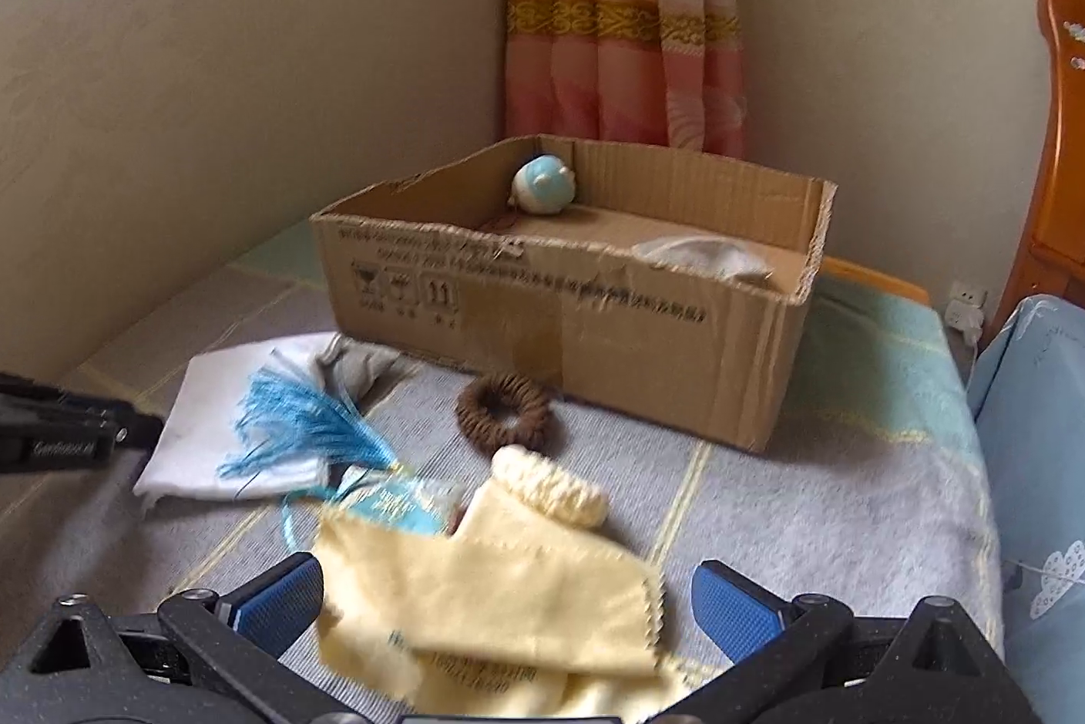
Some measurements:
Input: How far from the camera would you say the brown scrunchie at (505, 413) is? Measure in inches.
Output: approx. 11 in
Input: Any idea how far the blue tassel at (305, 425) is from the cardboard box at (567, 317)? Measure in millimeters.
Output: approx. 125 mm
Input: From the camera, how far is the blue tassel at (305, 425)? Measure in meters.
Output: approx. 0.24 m
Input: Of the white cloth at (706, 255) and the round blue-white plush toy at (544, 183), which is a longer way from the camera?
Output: the round blue-white plush toy
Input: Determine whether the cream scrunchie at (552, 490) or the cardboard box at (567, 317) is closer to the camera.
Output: the cream scrunchie
